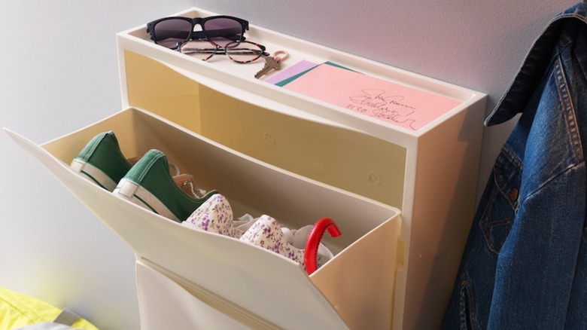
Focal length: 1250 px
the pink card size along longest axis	0.2 m
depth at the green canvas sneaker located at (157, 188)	1.6 m
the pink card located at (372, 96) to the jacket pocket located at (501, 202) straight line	0.2 m
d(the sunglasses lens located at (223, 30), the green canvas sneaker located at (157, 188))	0.3 m
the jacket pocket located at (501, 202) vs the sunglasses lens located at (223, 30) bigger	The jacket pocket
